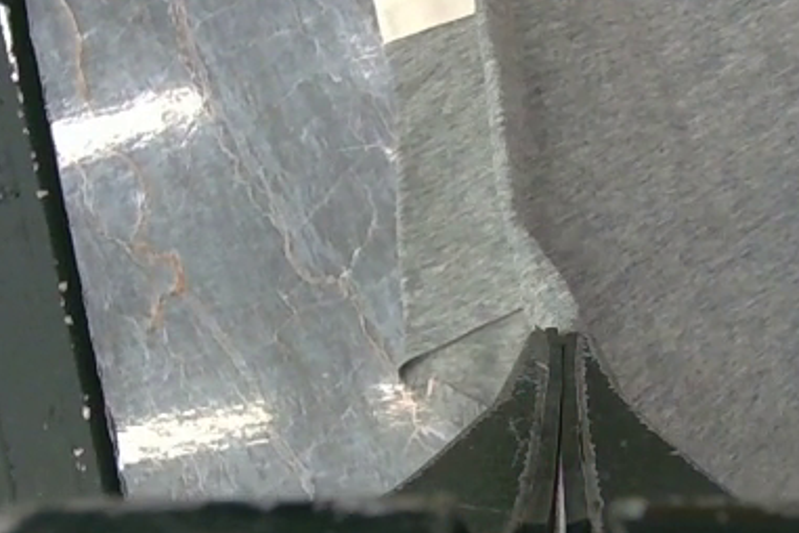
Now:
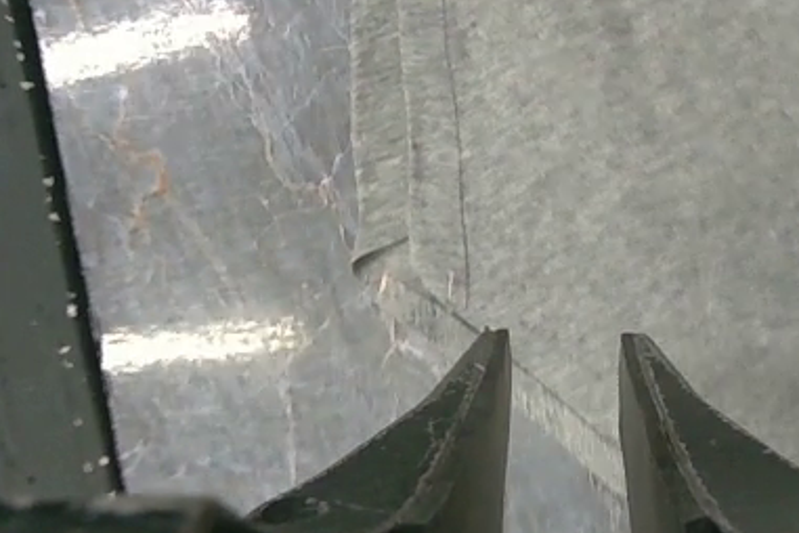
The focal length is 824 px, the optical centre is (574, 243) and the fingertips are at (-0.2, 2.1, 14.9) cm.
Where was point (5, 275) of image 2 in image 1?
[16, 381]
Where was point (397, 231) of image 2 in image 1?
[443, 335]
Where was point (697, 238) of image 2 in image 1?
[757, 338]
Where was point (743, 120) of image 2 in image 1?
[792, 218]
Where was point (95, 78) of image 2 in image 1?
[112, 184]
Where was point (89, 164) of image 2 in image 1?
[105, 267]
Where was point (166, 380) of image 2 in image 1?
[184, 476]
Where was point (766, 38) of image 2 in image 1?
out of view
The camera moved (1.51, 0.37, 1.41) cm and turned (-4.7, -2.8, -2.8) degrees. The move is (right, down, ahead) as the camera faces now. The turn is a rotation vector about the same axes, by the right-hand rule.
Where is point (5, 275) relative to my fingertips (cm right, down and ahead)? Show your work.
Match in image 1: (16, 381)
Lens distortion: small
Without the rotation = (16, 381) rotated by (4.7, 2.8, 2.8) degrees = (73, 284)
Disparity in x = 73 − 5 = 68 px
Pixels from centre = 73 − 574 = -501 px
Depth = (focal length × move right − pixels from centre × move ahead) / disparity = (824 × 1.51 − (-501) × 1.41) / 68 = (1244.24 − (-706.41)) / 68 = 1950.65 / 68 = 28.7 cm
Right of the camera ≈ -20.1 cm
Down from the camera ≈ 1.2 cm
From the fingertips = (right, down, depth) − fingertips = (-20.1, 1.2, 28.7) − (-0.2, 2.1, 14.9) = (-19.9, -0.9, 13.8) cm
Would closing now pinch that exact spot? no
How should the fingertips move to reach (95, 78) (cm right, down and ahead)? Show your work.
Match in image 1: (112, 184)
Lens distortion: small
Without the rotation = (112, 184) rotated by (4.7, 2.8, 2.8) degrees = (164, 97)
Disparity in x = 164 − 95 = 69 px
Pixels from centre = 164 − 574 = -410 px
Depth = (focal length × move right − pixels from centre × move ahead) / disparity = (824 × 1.51 − (-410) × 1.41) / 69 = (1244.24 − (-578.1)) / 69 = 1822.34 / 69 = 26.4 cm
Right of the camera ≈ -15.6 cm
Down from the camera ≈ -5.3 cm
From the fingertips = (right, down, depth) − fingertips = (-15.6, -5.3, 26.4) − (-0.2, 2.1, 14.9) = (-15.4, -7.4, 11.5) cm
Would closing now pinch that exact spot? no
